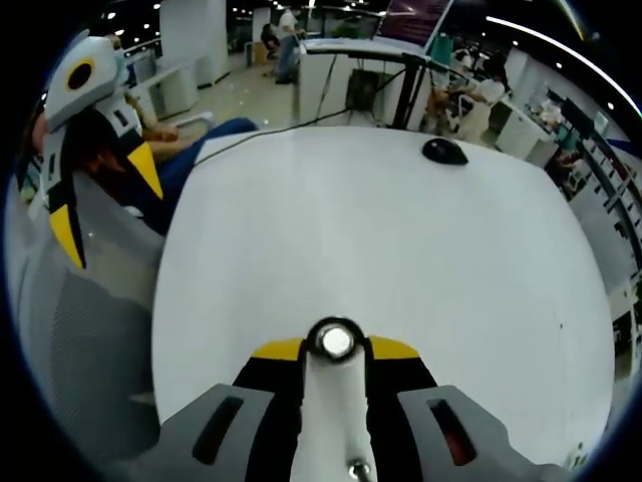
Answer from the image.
Q1. Need depth of the point at (x=311, y=154) from the camera.
A1. Around 32.2 cm

Q2. How far is the point at (x=452, y=189) from where the picture was taken?
A2. Around 30.7 cm

Q3. How far is the point at (x=402, y=307) from me, looking through this camera?
A3. Around 19.9 cm

Q4. Compared with the point at (x=461, y=124), is the point at (x=416, y=207) farther from the camera?
A4. No

Q5. How far is the point at (x=392, y=107) from me, looking through this camera?
A5. Around 163.5 cm

